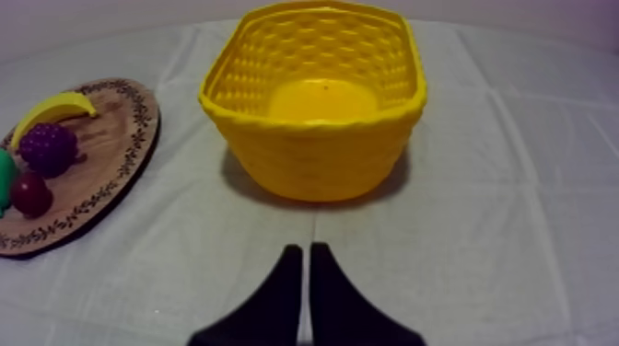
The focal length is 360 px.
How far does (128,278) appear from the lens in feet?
0.89

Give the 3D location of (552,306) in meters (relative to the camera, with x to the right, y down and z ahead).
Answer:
(0.197, 0.112, 0.242)

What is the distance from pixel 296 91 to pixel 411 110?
0.22 metres

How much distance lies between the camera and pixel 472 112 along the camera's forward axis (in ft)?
1.35

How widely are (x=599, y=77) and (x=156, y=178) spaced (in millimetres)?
717

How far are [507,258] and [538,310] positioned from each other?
0.184 feet

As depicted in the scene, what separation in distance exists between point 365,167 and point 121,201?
9.64 inches

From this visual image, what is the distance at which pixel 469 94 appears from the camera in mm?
438

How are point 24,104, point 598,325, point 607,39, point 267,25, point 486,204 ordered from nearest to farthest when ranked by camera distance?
point 598,325, point 486,204, point 267,25, point 24,104, point 607,39

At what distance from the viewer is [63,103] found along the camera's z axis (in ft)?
1.31

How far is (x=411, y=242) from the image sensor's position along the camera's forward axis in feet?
0.96

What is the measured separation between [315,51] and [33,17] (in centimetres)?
66.0

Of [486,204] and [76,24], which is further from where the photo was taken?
[76,24]

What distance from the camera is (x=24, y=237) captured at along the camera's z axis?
0.28 metres

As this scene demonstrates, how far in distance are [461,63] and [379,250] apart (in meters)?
0.34

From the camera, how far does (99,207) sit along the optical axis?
30.8 cm

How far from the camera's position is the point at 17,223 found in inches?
11.68

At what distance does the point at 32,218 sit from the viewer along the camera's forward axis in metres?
0.30

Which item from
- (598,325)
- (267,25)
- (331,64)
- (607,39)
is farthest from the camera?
(607,39)

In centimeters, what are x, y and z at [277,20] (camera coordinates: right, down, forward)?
(-4.6, -17.3, 37.5)

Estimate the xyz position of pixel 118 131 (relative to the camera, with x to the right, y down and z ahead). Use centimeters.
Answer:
(-24.9, -5.4, 39.3)

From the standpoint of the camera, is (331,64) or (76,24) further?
(76,24)

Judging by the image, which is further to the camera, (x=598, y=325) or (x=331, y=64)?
(x=331, y=64)
